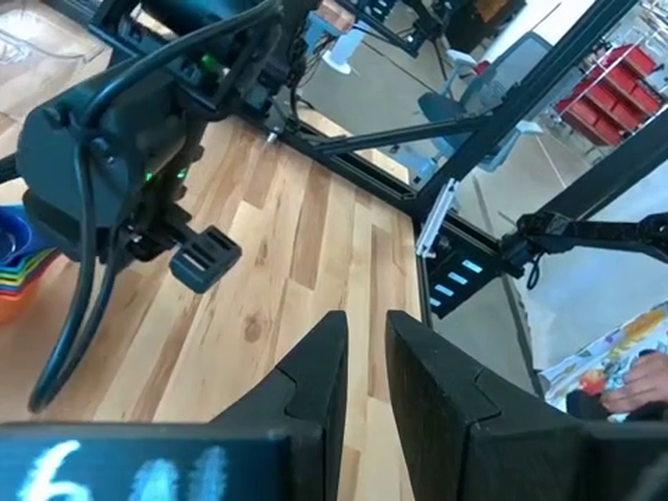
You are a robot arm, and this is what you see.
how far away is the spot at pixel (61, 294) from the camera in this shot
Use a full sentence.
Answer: The distance between the lens and the spot at pixel (61, 294) is 0.41 m.
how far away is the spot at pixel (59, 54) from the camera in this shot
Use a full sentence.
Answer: The distance between the lens and the spot at pixel (59, 54) is 0.61 m.
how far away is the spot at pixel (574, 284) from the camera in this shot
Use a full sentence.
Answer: The distance between the lens and the spot at pixel (574, 284) is 2.59 m.
